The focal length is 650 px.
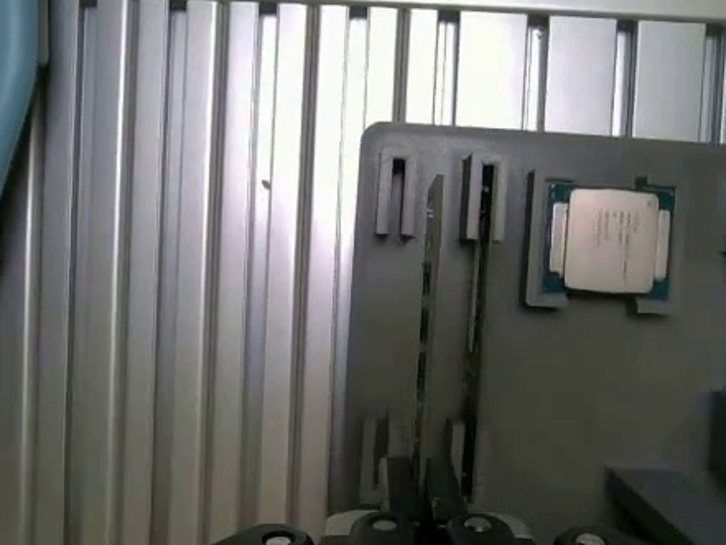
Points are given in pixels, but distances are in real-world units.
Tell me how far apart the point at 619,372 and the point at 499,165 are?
0.11m

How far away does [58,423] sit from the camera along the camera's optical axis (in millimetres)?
290

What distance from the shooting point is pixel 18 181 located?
0.953ft

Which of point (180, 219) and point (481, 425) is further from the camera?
point (180, 219)

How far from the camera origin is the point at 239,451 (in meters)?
0.29

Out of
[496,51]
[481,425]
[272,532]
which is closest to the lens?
[272,532]

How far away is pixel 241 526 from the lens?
291mm

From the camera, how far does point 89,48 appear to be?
0.29 meters

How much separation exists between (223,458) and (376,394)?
0.08m

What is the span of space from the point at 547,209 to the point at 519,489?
122 mm

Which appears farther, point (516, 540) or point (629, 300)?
point (629, 300)

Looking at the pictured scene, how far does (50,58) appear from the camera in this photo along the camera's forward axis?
0.954 ft

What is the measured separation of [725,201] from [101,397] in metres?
0.29

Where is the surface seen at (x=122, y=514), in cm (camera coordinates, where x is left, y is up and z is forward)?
(11.0, -11.1, 29.1)

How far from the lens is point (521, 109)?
0.29 meters

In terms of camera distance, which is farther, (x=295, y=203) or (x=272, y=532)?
(x=295, y=203)

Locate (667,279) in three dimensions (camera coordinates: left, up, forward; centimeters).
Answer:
(-12.8, -0.3, 27.0)

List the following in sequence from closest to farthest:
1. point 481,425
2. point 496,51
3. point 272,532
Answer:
point 272,532
point 481,425
point 496,51

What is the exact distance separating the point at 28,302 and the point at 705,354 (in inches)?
11.87

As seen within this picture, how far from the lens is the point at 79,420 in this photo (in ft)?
0.96

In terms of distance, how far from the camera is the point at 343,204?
290mm

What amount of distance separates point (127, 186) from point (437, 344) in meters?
0.15

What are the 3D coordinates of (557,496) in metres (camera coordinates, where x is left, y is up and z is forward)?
(-0.085, -0.098, 0.280)
